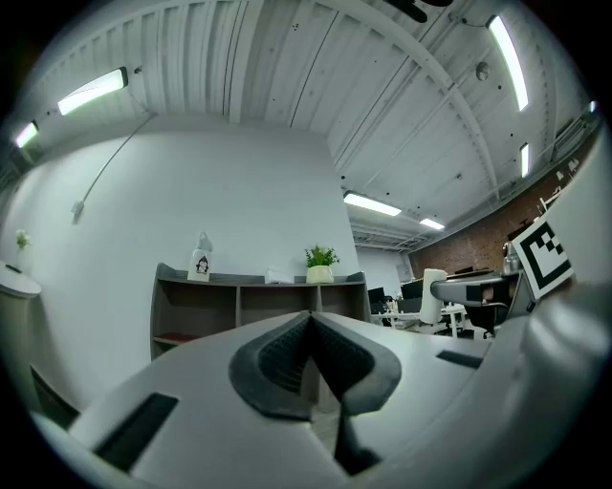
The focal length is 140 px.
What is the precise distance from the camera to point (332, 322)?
0.300ft

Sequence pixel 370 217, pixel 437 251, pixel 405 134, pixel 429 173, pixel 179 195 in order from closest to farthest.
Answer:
pixel 179 195, pixel 405 134, pixel 429 173, pixel 370 217, pixel 437 251

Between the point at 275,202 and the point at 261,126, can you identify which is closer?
the point at 275,202

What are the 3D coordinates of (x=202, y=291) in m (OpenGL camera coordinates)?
(-0.422, -0.193, -0.495)

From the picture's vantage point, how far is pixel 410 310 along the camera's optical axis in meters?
2.081

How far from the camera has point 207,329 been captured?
451mm

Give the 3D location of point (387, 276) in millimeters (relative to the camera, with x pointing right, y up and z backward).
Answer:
(2639, -1048, -4269)

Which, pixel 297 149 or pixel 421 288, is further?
pixel 421 288

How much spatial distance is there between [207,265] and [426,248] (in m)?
5.975

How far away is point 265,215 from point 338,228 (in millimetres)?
451

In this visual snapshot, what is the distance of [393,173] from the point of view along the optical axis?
193.9cm

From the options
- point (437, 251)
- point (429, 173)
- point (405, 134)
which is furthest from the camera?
point (437, 251)

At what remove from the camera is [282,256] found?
0.694 m

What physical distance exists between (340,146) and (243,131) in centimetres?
114.6

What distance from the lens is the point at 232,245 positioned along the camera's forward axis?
0.625 m

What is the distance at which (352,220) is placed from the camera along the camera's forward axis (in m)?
3.066

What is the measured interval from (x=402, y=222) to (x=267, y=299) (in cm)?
389.0

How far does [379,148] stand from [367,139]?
0.222 m

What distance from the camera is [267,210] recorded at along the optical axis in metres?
0.767

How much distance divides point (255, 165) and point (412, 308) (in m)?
2.981

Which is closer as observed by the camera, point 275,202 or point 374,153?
point 275,202

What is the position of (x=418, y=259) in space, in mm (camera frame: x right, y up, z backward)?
(4106, -550, -4510)

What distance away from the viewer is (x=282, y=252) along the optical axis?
0.701m
